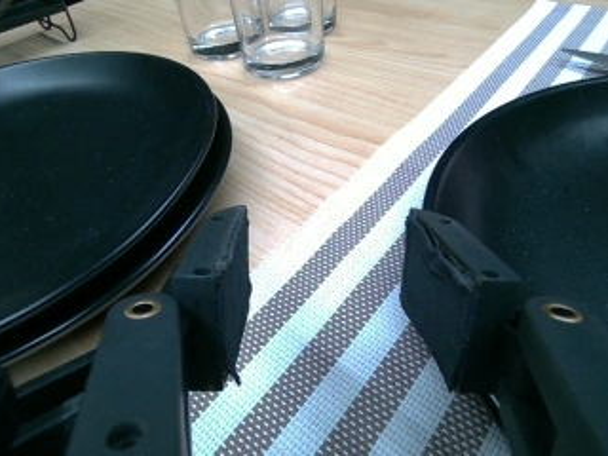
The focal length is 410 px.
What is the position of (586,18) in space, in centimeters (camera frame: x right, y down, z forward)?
(20.0, -14.9, 29.6)

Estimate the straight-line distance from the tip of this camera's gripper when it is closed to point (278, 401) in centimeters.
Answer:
5.0

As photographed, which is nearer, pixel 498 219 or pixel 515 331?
pixel 515 331

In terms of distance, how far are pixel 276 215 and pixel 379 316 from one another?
66mm

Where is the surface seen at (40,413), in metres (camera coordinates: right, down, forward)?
(-0.040, 0.028, 0.061)

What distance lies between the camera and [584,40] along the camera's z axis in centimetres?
27.2

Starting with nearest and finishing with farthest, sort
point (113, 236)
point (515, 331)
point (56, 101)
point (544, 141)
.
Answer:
point (515, 331), point (113, 236), point (544, 141), point (56, 101)

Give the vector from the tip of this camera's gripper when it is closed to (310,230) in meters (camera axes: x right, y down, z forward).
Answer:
(-0.003, -0.005, 0.062)

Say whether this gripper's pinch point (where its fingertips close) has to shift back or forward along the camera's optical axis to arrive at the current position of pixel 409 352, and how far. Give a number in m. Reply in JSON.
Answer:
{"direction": "forward", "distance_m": 0.020}

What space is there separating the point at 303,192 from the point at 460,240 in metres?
0.113

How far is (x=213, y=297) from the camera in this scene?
7.3 centimetres

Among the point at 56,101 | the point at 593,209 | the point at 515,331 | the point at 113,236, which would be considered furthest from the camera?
the point at 56,101

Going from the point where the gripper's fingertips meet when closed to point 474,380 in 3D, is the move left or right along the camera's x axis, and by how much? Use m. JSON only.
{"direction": "right", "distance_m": 0.026}

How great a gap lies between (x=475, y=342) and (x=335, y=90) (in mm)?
213

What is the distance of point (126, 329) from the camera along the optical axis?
6.4 centimetres

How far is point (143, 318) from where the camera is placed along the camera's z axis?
67mm

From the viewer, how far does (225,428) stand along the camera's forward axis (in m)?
0.121

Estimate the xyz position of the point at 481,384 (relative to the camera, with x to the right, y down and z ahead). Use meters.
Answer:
(0.033, 0.029, 0.078)

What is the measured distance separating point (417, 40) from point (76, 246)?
0.263 meters

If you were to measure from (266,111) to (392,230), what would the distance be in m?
0.121

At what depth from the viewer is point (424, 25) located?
0.317m

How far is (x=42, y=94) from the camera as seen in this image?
0.244 m

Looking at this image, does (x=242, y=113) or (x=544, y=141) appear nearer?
(x=544, y=141)

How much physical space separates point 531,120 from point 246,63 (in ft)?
0.603

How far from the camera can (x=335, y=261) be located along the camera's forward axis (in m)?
0.162

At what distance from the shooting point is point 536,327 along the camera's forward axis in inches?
2.54

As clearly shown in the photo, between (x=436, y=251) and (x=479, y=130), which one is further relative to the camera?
(x=479, y=130)
